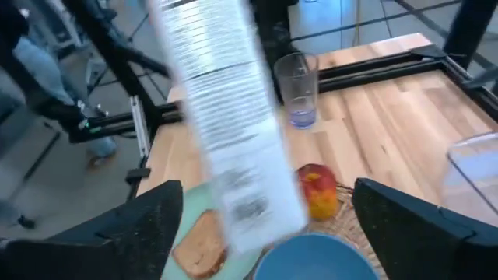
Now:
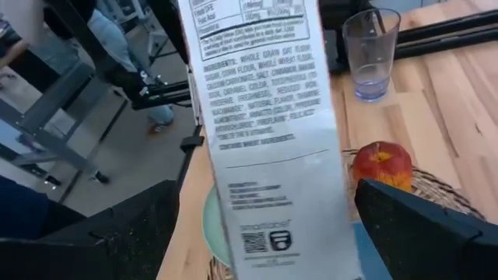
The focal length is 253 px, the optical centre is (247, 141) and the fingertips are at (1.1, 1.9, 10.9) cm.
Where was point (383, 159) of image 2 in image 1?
[313, 179]
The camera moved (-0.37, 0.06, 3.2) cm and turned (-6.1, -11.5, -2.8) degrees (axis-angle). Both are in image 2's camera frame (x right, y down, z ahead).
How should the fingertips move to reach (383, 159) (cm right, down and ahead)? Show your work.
Match in image 1: (313, 179)
Lens distortion: small
Corrected for the turn = (313, 179) rotated by (6.1, 11.5, 2.8) degrees = (368, 158)
Parallax in x = 368 - 383 = -15 px
Pixels from centre = 368 - 247 = 121 px
Depth = (focal length * move right - pixels from centre * move ahead) / parallax = (253 * (-0.37) - 121 * 3.2) / (-15) = (-93.61 - 387.2) / (-15) = -480.81 / (-15) = 32.1 cm
Right of the camera = (x - centre x) * depth / focal length = (383 - 247) * 32.1 / 253 = 17.3 cm
Down from the camera = (y - centre y) * depth / focal length = (159 - 141) * 32.1 / 253 = 2.3 cm
From the fingertips = (right, down, depth) - fingertips = (17.3, 2.3, 32.1) - (1.1, 1.9, 10.9) = (16.2, 0.4, 21.2) cm
Would the fingertips close on that exact spot? no
